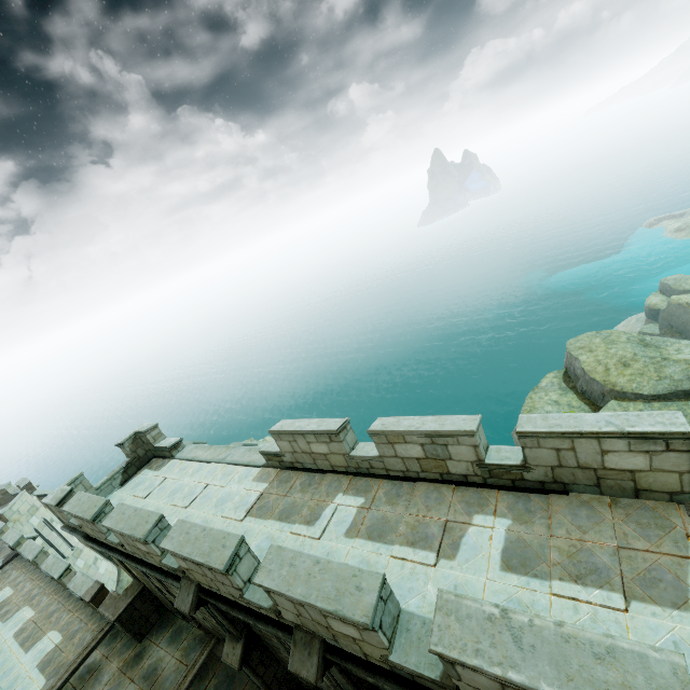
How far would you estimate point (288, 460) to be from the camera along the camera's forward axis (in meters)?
9.93

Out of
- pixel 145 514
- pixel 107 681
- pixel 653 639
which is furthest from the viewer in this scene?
pixel 107 681

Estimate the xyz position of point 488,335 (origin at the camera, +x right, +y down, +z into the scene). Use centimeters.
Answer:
(2845, -181, 6819)

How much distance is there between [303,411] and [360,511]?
65938 millimetres

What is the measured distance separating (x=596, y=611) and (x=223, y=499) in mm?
8804

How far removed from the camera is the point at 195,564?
6.79 metres

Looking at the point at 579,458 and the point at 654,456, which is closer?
the point at 654,456

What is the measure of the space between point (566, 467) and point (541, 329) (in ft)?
215

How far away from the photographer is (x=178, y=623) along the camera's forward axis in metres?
12.4

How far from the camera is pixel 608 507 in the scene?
566cm

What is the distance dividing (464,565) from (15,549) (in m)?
26.6

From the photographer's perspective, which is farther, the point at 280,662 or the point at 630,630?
the point at 280,662

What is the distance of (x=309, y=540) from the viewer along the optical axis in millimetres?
7496

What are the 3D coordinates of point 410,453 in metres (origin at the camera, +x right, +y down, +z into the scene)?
(1.42, 2.35, 7.49)

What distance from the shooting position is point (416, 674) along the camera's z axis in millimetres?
4387

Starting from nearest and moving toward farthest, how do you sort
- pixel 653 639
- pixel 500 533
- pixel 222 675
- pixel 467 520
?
pixel 653 639, pixel 500 533, pixel 467 520, pixel 222 675

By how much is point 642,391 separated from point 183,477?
1649cm

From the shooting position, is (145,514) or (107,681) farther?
(107,681)

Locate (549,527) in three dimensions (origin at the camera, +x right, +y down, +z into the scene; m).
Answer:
(3.42, 3.06, 5.78)

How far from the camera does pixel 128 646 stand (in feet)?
40.8

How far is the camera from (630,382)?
12789 mm

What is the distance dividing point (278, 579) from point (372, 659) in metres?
1.73

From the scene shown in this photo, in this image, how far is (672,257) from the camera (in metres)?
57.1
